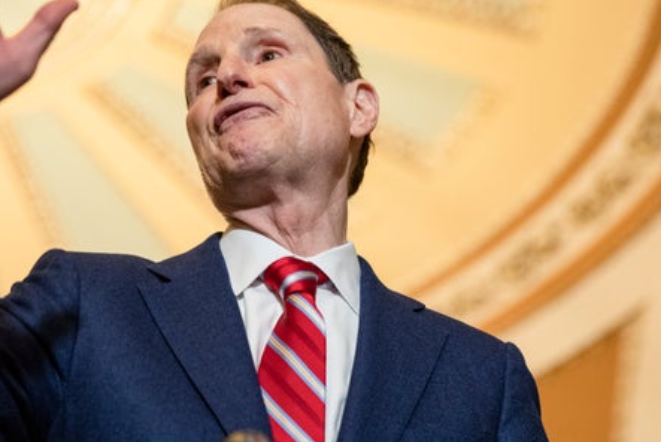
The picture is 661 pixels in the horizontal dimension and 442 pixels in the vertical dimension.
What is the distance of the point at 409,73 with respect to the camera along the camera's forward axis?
6808mm

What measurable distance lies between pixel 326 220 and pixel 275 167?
11 centimetres

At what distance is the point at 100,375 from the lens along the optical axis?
1.67 m

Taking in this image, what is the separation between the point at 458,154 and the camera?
701 cm

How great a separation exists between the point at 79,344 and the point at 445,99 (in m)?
5.29

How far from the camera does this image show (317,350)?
177 cm

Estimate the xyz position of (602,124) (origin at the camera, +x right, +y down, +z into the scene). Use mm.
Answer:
(1165, -413, 6572)

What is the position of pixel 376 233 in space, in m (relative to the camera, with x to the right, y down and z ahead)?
(0.22, 0.06, 7.32)

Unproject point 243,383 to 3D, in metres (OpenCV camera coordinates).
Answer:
(-0.09, 0.18, 1.66)

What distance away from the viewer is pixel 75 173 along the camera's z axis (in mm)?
7587

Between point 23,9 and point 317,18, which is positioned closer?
point 317,18

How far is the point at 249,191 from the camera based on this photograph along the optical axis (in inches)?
78.2

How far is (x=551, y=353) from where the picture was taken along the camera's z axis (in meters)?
7.02

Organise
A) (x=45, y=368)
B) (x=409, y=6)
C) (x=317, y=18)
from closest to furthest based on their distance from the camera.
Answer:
1. (x=45, y=368)
2. (x=317, y=18)
3. (x=409, y=6)

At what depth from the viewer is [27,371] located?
165cm

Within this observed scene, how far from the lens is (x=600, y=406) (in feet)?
22.8

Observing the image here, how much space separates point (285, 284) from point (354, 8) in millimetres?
4878

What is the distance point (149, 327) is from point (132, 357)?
0.06m

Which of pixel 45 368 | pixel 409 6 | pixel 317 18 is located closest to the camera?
pixel 45 368

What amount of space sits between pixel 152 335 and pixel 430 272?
5584mm

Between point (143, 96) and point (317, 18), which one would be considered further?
point (143, 96)

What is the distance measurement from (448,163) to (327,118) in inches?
197

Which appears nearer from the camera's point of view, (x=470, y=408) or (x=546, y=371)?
(x=470, y=408)
